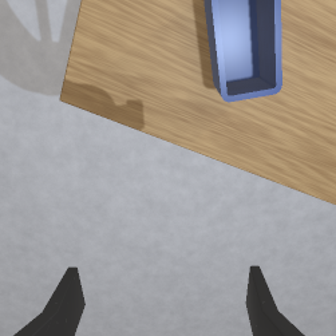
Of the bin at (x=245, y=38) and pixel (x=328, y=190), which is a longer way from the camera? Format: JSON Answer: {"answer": "pixel (x=328, y=190)"}
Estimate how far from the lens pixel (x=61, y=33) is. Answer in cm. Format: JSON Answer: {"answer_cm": 108.8}
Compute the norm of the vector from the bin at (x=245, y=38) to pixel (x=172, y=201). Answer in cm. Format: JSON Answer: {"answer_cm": 97.0}
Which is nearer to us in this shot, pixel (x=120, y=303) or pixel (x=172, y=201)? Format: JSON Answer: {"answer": "pixel (x=172, y=201)"}
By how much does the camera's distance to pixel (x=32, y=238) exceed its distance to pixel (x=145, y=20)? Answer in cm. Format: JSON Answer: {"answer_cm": 100.6}
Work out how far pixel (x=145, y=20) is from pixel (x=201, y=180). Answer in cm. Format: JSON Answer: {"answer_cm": 92.1}
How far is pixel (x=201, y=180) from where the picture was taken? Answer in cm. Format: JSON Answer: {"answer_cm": 129.1}
